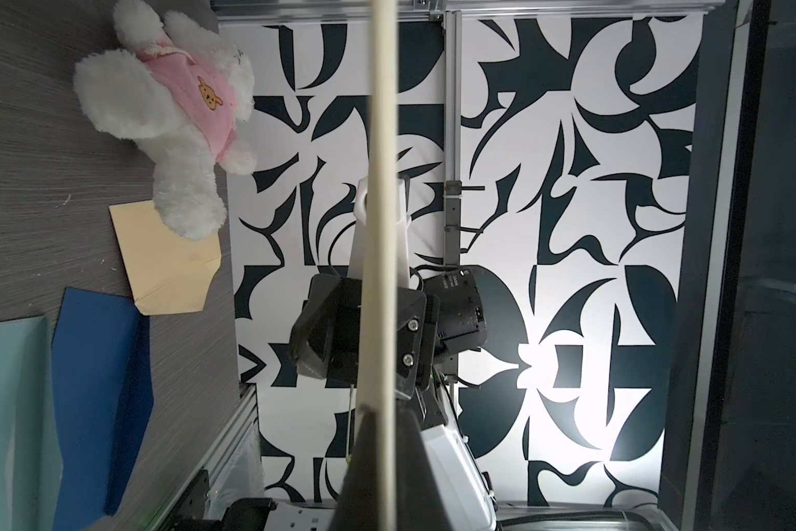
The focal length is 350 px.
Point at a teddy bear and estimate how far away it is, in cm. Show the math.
Pixel: (165, 92)
Edges: (82, 59), (252, 170)
Span in the image = √((252 - 82)² + (170 - 59)²) = 203 px
Real span ≈ 23.2 cm
Depth = focal length × real span / span in the image = 350 × 23.2 / 203 = 40.0 cm
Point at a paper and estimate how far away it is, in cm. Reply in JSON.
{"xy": [100, 350], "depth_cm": 37.8}
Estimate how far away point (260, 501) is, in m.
0.480
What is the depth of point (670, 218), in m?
0.712
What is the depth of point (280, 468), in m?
0.823
